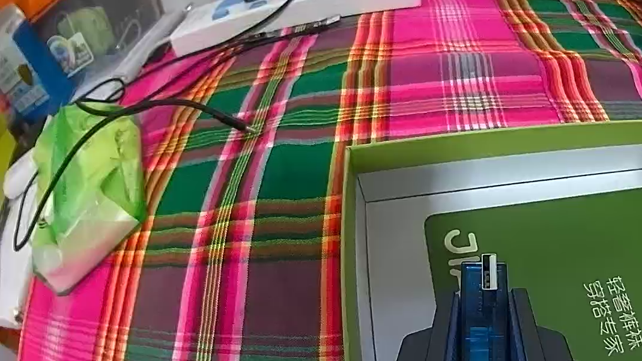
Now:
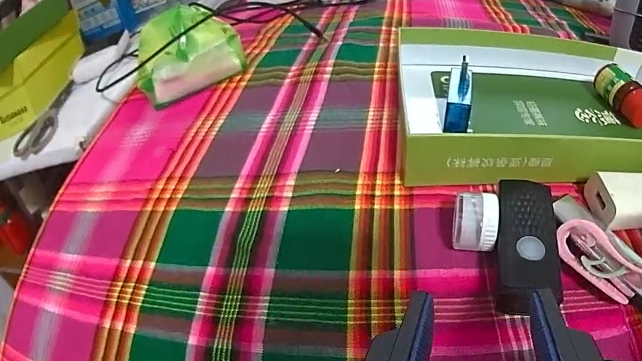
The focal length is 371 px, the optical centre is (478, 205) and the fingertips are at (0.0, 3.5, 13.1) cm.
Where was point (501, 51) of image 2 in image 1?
[552, 156]
